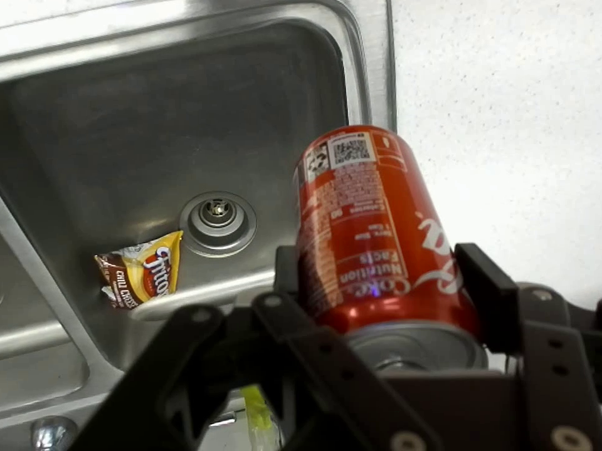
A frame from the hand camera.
> I'd like the distance from the camera to the can seen at [370, 232]. Give it in centimeters.
14.3
> Which is farther from the spot the photo was taken from, the surface at [596, 270] or the surface at [428, 142]?
surface at [596, 270]
> Measure the straight-line distance from the can seen at [370, 232] to the surface at [517, 156]. Give it in centimeters.
47.4
> In terms of distance from the camera, does the surface at [517, 156] exceed the surface at [266, 193]?
No.
> How much distance separates the camera from the surface at [464, 37]? Give it in centimeters.
45.6
> Depth to the surface at [177, 217], please. Give it in centimeters.
63.7
> Estimate how far from the lens the surface at [343, 317] is. Give it in centimeters.
12.8
> how far is the surface at [596, 270] from the surface at [464, 37] in real life
Give it in centimeters.
43.9
